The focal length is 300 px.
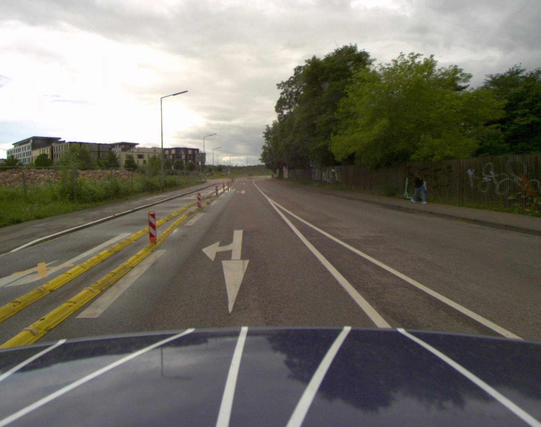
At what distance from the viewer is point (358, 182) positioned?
928 inches

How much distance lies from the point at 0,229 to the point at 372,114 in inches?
676

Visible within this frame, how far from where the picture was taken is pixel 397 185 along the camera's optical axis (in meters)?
18.6

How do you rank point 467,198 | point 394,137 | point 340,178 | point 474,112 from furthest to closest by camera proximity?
point 340,178 > point 394,137 > point 474,112 > point 467,198

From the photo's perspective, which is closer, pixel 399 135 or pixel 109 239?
pixel 109 239

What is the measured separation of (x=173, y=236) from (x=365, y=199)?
13029 mm

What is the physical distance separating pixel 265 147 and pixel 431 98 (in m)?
47.7

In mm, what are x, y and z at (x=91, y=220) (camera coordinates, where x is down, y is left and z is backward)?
(260, 6588, -10708)

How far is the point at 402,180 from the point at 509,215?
705 cm

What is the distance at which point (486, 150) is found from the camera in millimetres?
46488

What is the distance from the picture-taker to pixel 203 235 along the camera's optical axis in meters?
8.26

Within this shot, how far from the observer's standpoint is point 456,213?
1241 cm

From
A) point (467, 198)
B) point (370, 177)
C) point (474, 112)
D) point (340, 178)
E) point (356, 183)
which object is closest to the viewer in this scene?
point (467, 198)

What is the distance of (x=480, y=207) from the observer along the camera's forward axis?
42.7 feet

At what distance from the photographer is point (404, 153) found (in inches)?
693

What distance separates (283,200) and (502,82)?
61.0 m

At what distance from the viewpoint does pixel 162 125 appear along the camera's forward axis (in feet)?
82.6

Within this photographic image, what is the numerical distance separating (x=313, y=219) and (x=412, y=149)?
879 centimetres

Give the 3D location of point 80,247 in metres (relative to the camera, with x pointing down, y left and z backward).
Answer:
(0.81, 4.63, -7.13)

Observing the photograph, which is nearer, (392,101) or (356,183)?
(392,101)

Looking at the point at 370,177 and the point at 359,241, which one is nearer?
the point at 359,241

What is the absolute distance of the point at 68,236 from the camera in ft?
26.7

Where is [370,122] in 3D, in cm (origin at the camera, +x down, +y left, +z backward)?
(-505, -544, -1681)
